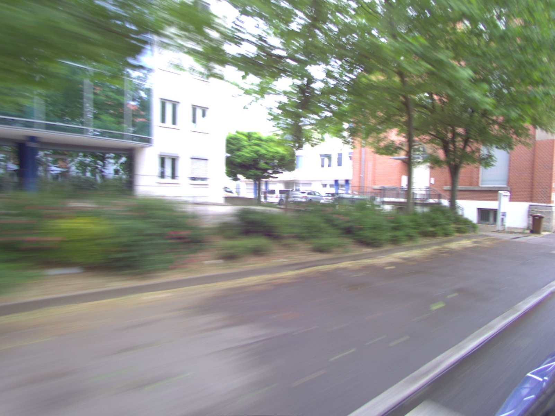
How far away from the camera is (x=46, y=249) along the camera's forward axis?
15.1ft

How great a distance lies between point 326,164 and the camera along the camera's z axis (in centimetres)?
4149

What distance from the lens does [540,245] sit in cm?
1231

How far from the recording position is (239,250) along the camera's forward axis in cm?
625

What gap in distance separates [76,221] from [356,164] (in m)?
23.7

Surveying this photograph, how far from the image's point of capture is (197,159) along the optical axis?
72.2 feet

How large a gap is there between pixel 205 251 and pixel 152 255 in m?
1.41

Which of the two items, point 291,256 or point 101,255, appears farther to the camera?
point 291,256

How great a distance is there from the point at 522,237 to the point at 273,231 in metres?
12.4

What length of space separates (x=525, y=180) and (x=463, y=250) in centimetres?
1201

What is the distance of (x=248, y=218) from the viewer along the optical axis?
25.1ft

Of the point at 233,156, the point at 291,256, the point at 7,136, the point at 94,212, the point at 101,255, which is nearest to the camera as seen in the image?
the point at 101,255

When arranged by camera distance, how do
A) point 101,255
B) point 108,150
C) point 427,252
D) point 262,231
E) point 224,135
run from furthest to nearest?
point 224,135 → point 108,150 → point 427,252 → point 262,231 → point 101,255

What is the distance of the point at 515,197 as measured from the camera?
19290 millimetres

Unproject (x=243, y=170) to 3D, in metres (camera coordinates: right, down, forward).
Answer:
(-2.56, -2.75, 25.62)

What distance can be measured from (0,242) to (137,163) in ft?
52.2

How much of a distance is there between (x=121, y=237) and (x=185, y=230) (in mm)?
1339

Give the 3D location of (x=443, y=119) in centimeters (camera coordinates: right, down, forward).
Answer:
(689, -357, 1467)

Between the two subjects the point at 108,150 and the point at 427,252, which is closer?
the point at 427,252

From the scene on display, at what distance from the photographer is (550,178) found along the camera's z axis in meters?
18.1

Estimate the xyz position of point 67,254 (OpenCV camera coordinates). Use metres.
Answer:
(-2.95, 0.63, 4.71)

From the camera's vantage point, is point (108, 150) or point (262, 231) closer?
point (262, 231)

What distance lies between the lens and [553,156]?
708 inches
